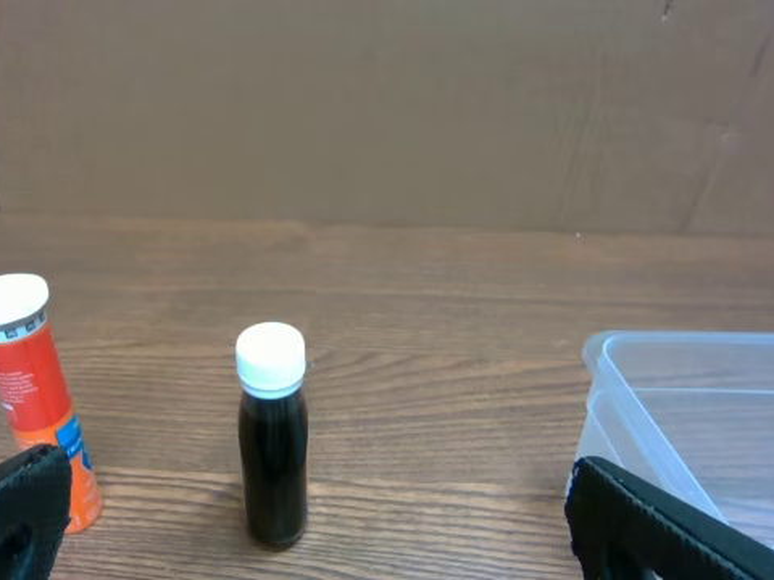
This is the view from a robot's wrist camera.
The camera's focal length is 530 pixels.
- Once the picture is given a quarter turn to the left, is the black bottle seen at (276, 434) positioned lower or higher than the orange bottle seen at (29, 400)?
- Higher
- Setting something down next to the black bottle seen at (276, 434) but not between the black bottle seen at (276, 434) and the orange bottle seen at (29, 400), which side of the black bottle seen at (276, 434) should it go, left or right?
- Right
